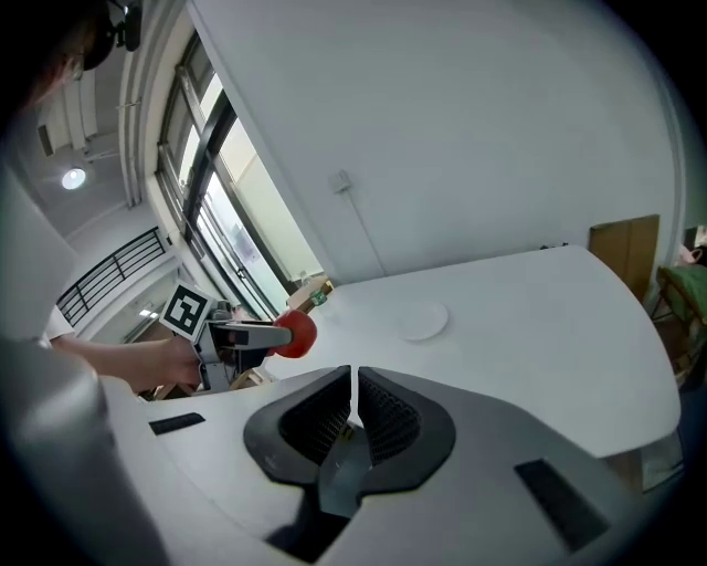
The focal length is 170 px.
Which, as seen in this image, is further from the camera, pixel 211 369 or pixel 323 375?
pixel 211 369

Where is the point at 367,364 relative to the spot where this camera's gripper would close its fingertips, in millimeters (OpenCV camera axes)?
(39, 149, 287)

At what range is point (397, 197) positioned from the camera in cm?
64.0

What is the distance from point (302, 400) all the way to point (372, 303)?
56.2 cm

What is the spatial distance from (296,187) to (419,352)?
0.921 meters

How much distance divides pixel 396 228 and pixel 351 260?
300mm

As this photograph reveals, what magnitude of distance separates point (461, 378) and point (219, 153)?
2.382 meters

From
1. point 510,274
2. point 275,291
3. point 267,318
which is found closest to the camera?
point 510,274

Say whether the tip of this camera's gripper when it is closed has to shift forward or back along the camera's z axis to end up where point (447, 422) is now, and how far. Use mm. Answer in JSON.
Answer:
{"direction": "back", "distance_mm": 59}

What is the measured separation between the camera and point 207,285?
8.706 ft

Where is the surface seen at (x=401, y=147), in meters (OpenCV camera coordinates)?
(0.180, -0.520, 0.525)

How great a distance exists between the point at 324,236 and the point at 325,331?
0.521 meters

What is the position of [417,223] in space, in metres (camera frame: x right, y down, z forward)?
(0.265, -0.253, 0.663)

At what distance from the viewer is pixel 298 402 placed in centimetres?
6.5

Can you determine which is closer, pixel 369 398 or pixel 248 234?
pixel 369 398

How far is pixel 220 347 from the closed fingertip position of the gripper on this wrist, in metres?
0.189

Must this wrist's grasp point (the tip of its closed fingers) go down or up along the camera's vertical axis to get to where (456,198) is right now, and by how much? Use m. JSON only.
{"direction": "up", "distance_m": 0.378}

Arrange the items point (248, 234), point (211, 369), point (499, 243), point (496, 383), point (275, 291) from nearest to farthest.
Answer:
1. point (211, 369)
2. point (496, 383)
3. point (499, 243)
4. point (248, 234)
5. point (275, 291)

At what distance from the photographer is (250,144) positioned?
3.337 ft

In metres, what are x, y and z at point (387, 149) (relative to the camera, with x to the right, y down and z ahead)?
(0.128, -0.526, 0.550)

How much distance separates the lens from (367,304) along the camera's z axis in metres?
0.633

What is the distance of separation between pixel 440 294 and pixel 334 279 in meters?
0.675

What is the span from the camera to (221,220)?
1.645 m

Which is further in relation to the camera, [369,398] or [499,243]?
[499,243]

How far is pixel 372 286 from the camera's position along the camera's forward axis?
0.738 metres

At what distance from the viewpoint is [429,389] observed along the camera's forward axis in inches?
2.85

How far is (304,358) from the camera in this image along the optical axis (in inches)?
20.78
